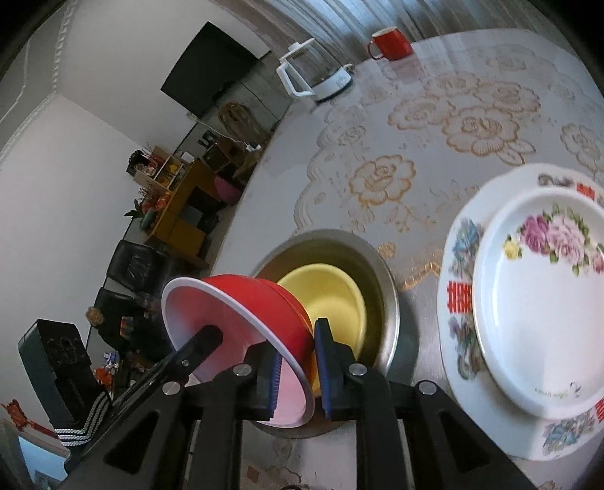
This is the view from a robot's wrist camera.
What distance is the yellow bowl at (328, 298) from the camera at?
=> It's 19.6 centimeters away.
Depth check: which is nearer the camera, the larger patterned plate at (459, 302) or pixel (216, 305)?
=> The larger patterned plate at (459, 302) is nearer.
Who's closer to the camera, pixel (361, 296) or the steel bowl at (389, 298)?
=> The steel bowl at (389, 298) is the nearer one.
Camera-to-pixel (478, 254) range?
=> About 11.5 centimeters from the camera.
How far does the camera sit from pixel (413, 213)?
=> Around 21.0 centimeters.
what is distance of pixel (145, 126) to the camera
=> About 213.4 centimeters from the camera.
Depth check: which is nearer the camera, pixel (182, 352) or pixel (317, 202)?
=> pixel (182, 352)
